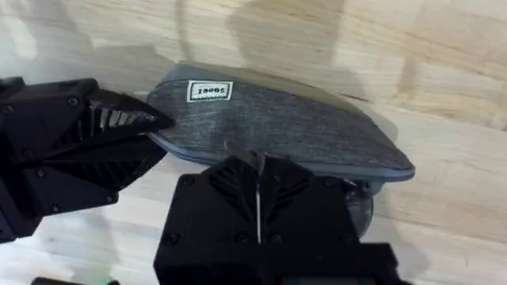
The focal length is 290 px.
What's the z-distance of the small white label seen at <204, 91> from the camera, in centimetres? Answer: The z-distance from the camera to the small white label seen at <204, 91> is 23.9 cm.
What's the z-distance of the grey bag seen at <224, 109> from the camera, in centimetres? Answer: The z-distance from the camera to the grey bag seen at <224, 109> is 23.4 cm.
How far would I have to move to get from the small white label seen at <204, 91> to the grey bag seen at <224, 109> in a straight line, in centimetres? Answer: The actual distance between the small white label seen at <204, 91> and the grey bag seen at <224, 109> is close to 2.4 cm.
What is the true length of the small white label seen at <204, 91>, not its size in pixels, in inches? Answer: At full length, the small white label seen at <204, 91> measures close to 1.4 in.
